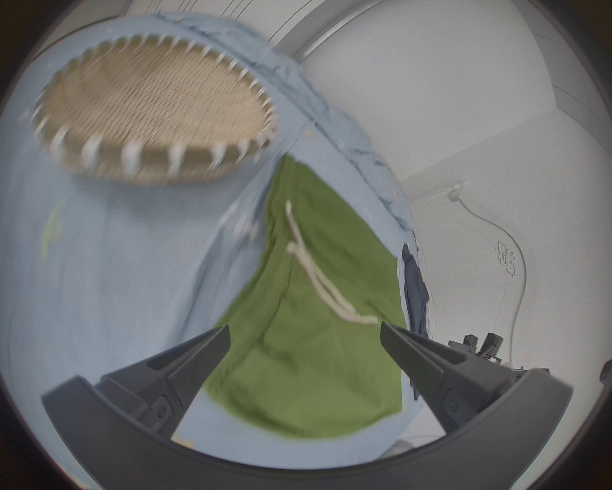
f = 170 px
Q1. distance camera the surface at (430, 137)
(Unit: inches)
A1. ~46.3 inches

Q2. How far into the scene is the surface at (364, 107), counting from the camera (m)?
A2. ~1.137 metres

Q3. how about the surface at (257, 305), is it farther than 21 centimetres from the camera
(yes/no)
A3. no

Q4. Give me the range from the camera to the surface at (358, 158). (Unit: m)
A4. ~0.578 metres

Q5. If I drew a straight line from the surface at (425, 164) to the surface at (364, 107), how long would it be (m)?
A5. ~0.871 metres

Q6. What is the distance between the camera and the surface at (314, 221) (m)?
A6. ~0.227 metres

